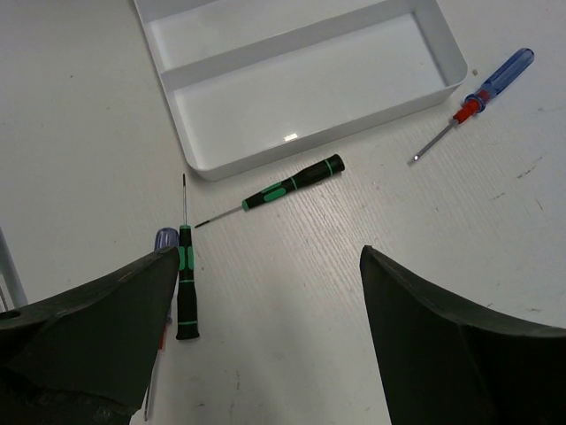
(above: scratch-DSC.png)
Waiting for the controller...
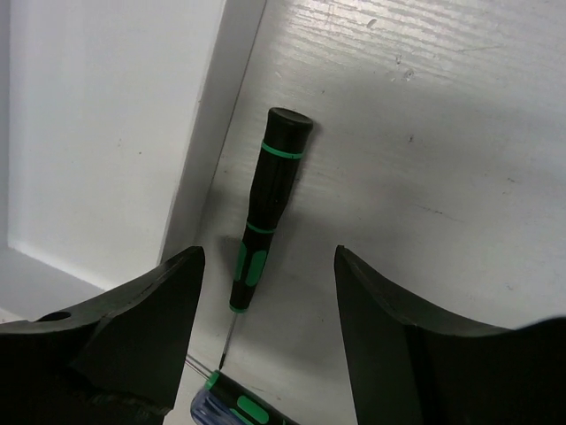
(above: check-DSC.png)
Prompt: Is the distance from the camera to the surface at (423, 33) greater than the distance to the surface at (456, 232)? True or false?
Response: false

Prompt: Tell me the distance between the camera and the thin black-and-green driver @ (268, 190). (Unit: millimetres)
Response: approx. 138mm

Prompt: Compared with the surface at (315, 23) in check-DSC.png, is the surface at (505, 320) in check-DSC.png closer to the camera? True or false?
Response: false

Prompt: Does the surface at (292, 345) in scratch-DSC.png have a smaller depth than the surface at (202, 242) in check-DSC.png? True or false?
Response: false

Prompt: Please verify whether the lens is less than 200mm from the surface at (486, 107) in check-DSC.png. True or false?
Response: true

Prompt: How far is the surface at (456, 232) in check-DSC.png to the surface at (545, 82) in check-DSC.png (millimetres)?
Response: approx. 60mm

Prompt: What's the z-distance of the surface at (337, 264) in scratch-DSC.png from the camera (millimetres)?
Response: approx. 314mm

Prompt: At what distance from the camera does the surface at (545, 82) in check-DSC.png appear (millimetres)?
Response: approx. 117mm

